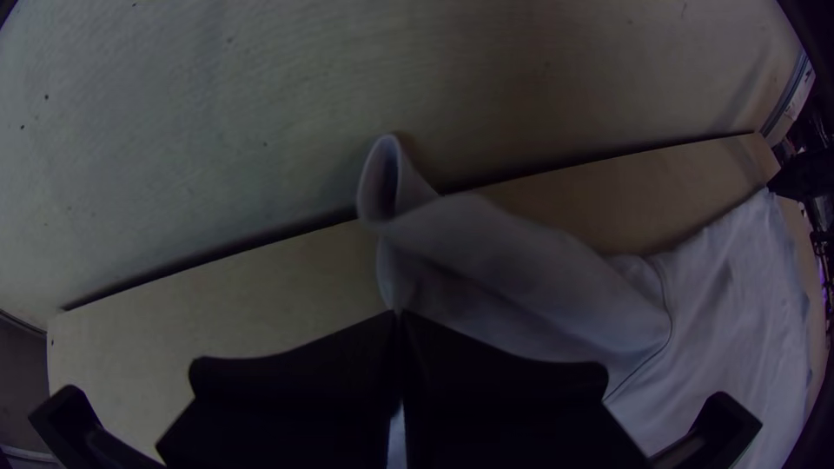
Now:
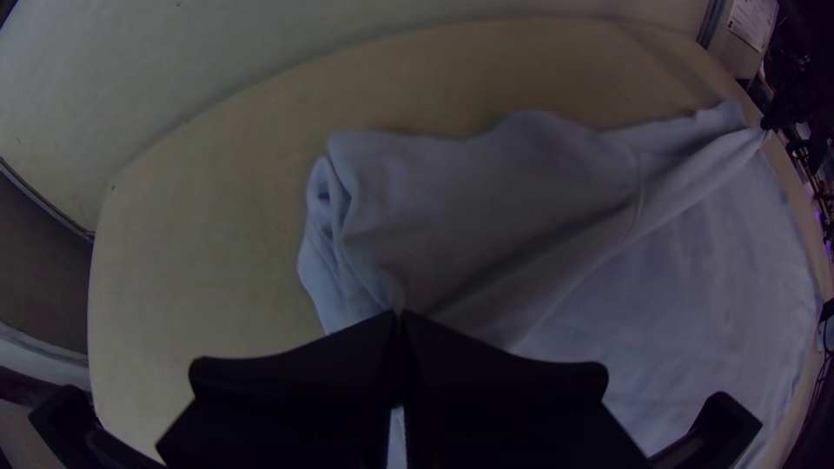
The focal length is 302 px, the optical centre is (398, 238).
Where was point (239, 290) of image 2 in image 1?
out of view
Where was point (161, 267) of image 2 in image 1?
out of view
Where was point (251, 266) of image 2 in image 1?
out of view
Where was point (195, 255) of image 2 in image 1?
out of view
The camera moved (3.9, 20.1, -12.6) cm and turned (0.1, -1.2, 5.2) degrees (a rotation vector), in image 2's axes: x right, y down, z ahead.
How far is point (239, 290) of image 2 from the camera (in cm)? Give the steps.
Same point in image 1: out of view, so can't triangulate
Depth by eye ≈ 17.7 cm
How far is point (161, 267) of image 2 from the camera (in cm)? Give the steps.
Same point in image 1: out of view, so can't triangulate
Depth by eye ≈ 19.5 cm
